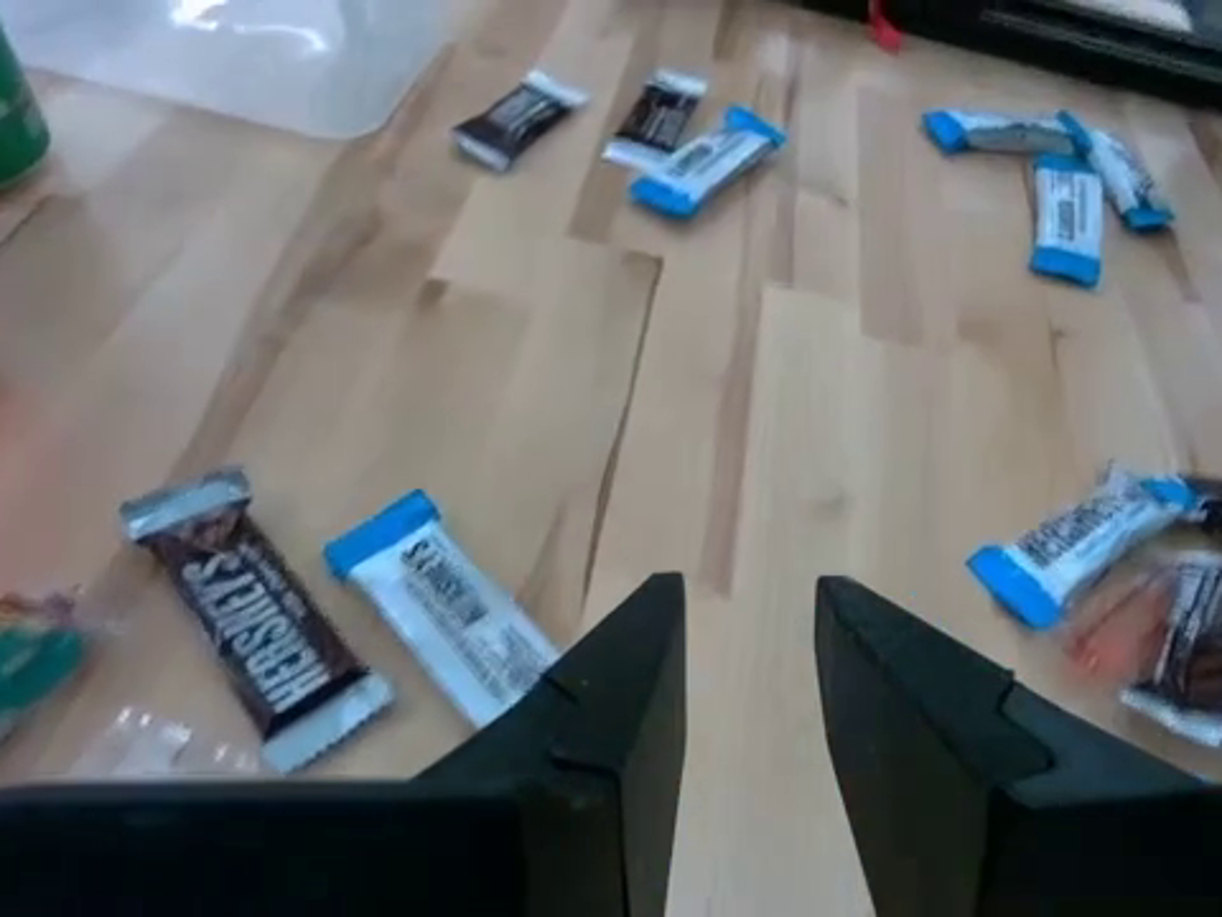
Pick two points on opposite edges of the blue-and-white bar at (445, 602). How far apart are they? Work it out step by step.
True size ≈ 2.8 cm
Opposite edges: (403, 639), (482, 571)
Size in the image = √((482 - 403)² + (639 - 571)²) = 104 px
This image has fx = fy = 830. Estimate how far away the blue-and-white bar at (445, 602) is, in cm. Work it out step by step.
Depth = focal length × true size / size in the image = 830 × 2.8 / 104 = 22.3 cm
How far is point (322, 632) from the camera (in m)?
0.219
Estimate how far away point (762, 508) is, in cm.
28.0
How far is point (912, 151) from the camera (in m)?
0.442
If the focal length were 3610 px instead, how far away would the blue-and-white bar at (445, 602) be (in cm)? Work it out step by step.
Depth = focal length × true size / size in the image = 3610 × 2.8 / 104 = 97.2 cm
